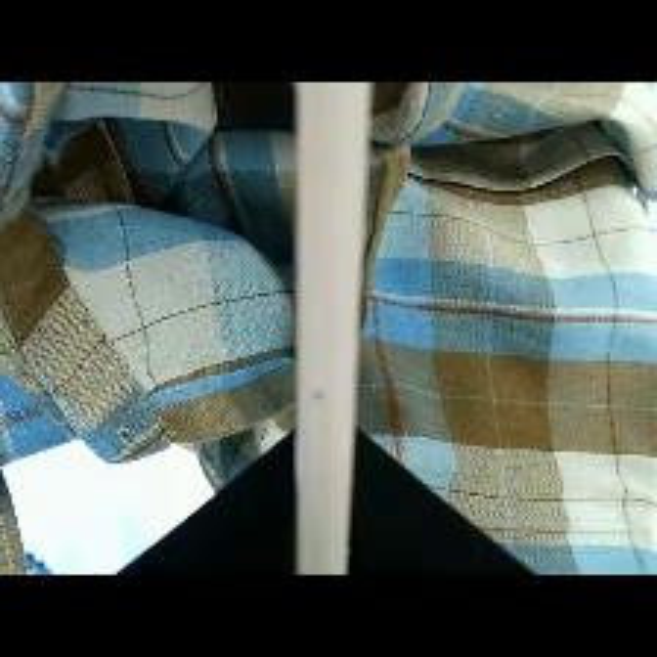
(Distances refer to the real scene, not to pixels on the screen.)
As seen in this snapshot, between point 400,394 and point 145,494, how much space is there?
0.398 ft

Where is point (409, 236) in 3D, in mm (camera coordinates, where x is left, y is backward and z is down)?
(-49, -337, -50)

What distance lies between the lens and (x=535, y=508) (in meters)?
0.336

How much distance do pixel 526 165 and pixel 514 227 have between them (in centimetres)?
4.2

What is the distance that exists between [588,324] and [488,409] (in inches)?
2.58

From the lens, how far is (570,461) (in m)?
0.344

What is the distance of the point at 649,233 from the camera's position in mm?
362

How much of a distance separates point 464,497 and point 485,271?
108mm

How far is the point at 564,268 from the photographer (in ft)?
1.155

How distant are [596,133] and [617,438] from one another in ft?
0.518

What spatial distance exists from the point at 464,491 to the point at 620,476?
77 mm

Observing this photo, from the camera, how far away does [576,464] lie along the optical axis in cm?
34.3

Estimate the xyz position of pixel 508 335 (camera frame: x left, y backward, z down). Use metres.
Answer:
(-0.098, -0.341, -0.002)

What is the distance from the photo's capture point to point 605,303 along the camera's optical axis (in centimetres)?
34.8

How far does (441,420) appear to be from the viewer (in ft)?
1.092

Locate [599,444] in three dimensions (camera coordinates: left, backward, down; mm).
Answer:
(-143, -344, 51)

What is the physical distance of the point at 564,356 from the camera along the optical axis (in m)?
0.346

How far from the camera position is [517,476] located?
0.340m
